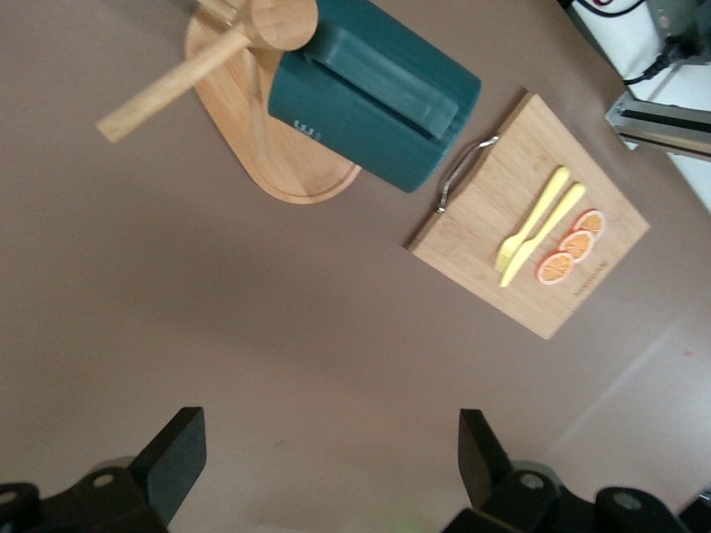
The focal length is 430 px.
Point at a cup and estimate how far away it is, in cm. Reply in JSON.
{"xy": [372, 94], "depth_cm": 19.5}
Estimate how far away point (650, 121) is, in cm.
52.7
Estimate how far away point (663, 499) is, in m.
1.220
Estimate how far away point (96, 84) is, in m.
0.384
